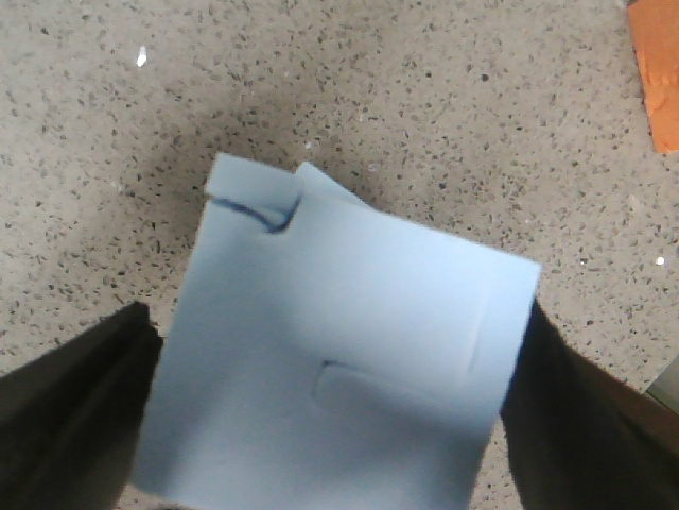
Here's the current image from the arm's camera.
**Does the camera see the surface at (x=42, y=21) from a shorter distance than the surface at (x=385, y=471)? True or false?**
false

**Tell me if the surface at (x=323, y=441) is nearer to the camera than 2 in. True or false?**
false

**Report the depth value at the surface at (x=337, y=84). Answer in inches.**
approx. 8.3 in

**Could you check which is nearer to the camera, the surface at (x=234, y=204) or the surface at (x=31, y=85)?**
the surface at (x=234, y=204)

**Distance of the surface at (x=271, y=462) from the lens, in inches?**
approx. 3.5 in

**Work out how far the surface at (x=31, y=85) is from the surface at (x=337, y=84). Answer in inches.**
approx. 4.6 in

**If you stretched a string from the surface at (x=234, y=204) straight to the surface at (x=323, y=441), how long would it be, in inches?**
approx. 1.7 in

